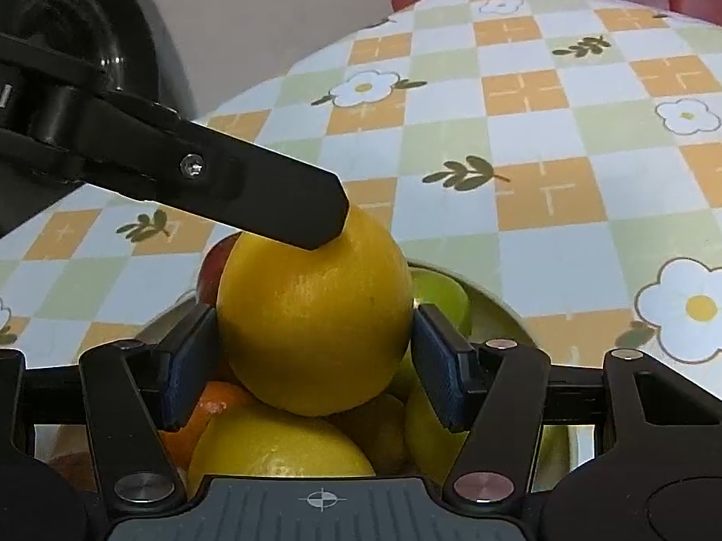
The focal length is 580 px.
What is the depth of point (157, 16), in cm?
126.3
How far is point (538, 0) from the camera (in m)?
0.48
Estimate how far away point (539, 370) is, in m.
0.09
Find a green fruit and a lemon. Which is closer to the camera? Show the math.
Green fruit: pixel (442, 286), depth ≈ 19.5 cm
Lemon: pixel (313, 324), depth ≈ 11.6 cm
Compare the depths: 11.6 < 19.5
Closer to the camera: lemon
